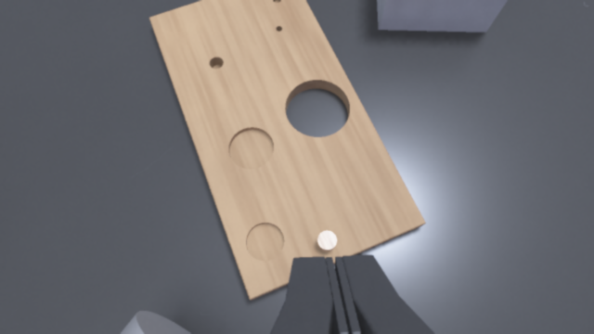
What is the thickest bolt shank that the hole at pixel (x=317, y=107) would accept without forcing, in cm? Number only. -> 4.0
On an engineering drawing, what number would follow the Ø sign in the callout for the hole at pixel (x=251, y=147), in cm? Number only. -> 2.7
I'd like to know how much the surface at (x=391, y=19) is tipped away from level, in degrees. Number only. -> 90
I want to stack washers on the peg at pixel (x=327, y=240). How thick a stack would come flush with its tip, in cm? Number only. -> 0.8
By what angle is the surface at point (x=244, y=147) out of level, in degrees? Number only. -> 0
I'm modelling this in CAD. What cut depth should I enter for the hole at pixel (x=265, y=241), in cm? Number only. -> 0.3
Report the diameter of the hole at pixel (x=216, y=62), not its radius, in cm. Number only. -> 0.9
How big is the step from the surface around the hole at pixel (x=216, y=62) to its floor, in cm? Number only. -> 0.8
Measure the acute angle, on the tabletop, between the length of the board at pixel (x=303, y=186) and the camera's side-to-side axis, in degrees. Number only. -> 67
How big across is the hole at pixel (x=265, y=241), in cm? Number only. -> 2.1
